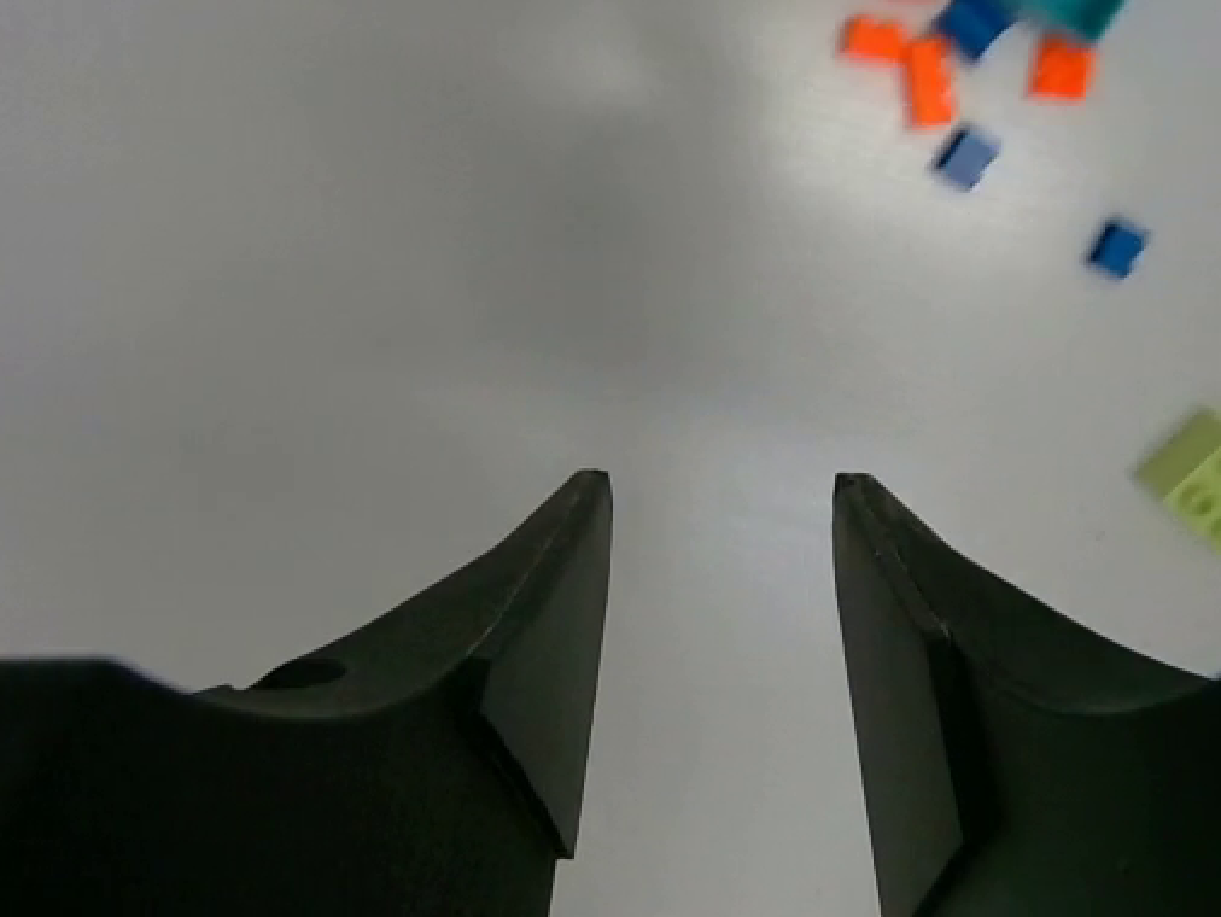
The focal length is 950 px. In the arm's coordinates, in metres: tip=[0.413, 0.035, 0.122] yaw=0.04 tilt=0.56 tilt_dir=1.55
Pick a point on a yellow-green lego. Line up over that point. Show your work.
Yellow-green lego: at (1214, 476)
Spot straight below the gripper: (705, 285)
Offset right in the picture ≈ 0.156 m
Offset up in the picture ≈ -0.059 m
Picture right, in the arm's axes = (cos(yaw), sin(yaw)) = (cos(0.04), sin(0.04)) = (0.999, 0.040)
Picture up, in the arm's axes = (-sin(yaw), cos(yaw)) = (-0.040, 0.999)
Move = offset right × picture right + offset up × picture up = 0.156 × (0.999, 0.040) + (-0.059) × (-0.040, 0.999) = (0.158, -0.053) m
Target = tip + move = (0.413, 0.035) + (0.158, -0.053) = (0.571, -0.018) m
Length of the move = √(0.158² + (-0.053)²) = 0.167 m
Already lined up (within 0.02 m)? 0.167 ≥ 0.02, so no
